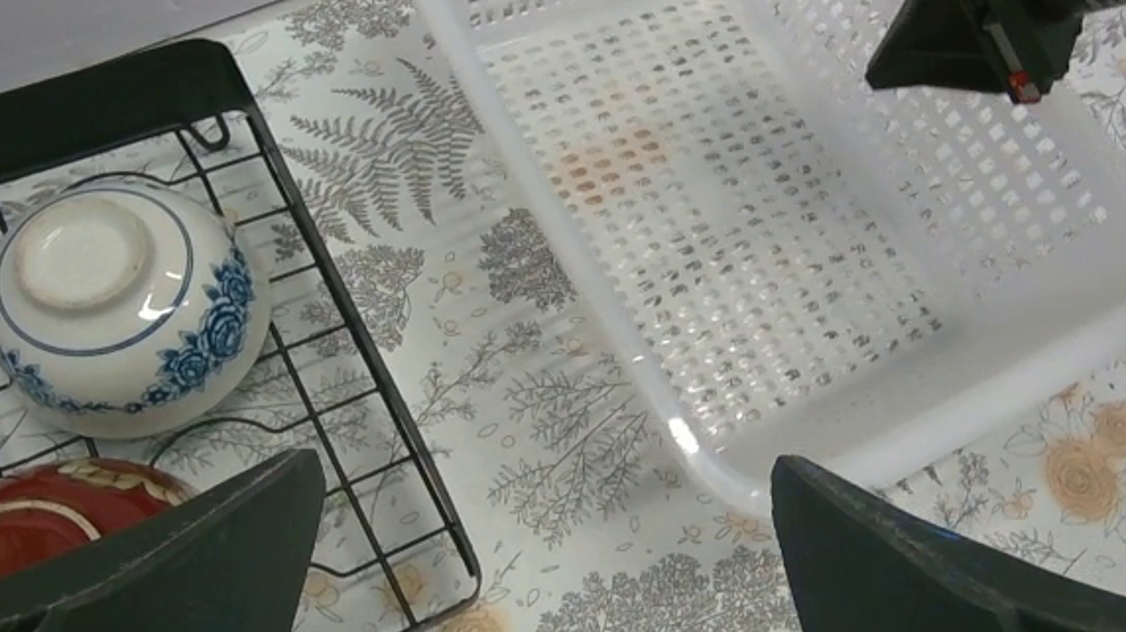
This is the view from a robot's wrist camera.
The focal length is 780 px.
The red bowl at (40, 512), when compared with the white basket at (835, 272) in the photo, sits on the left.
For horizontal centring in the image, the blue-and-white bowl at (126, 310) has to move to the right.
The red bowl at (40, 512) is the target; the vertical direction the white basket at (835, 272) needs to travel in the image is down.
Pushing the white basket at (835, 272) to the red bowl at (40, 512) moves it, in depth from the camera, closer
Vertical direction of the blue-and-white bowl at (126, 310) from the red bowl at (40, 512) in the frame: up
depth from camera, the white basket at (835, 272) vs the blue-and-white bowl at (126, 310): farther
